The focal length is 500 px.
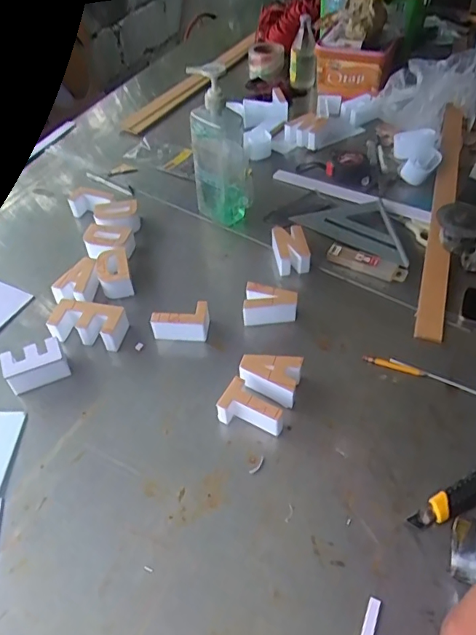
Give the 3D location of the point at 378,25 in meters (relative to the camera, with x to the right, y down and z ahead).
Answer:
(0.394, -0.818, 1.407)

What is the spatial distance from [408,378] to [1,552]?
57.9cm

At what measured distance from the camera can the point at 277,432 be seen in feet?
2.240

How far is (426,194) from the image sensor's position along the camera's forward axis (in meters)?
1.067

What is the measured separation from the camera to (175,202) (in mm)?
1097

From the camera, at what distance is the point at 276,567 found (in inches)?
22.44

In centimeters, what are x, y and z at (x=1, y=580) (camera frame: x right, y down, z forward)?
(-27.0, 30.0, 57.4)

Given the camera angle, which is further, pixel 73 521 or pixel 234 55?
pixel 234 55

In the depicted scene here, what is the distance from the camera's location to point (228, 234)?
1.029 meters

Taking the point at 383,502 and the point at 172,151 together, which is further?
the point at 172,151

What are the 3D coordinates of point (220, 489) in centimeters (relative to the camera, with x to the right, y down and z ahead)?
(-2.3, 21.8, 63.6)

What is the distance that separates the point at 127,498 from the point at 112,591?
106mm

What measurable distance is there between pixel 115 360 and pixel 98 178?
53.8 cm

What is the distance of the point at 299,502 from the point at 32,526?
327mm

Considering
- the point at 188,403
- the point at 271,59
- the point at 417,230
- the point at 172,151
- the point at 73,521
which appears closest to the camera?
the point at 73,521

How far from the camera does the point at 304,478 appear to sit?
0.644 m

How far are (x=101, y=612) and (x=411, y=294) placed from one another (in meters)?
0.648

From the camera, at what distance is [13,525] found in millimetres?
614

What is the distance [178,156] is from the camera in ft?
3.922

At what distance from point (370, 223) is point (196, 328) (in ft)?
1.404

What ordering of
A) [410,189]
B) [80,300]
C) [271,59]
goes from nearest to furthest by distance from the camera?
[80,300] → [410,189] → [271,59]

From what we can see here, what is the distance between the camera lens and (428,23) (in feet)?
6.464

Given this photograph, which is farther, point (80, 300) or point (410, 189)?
point (410, 189)
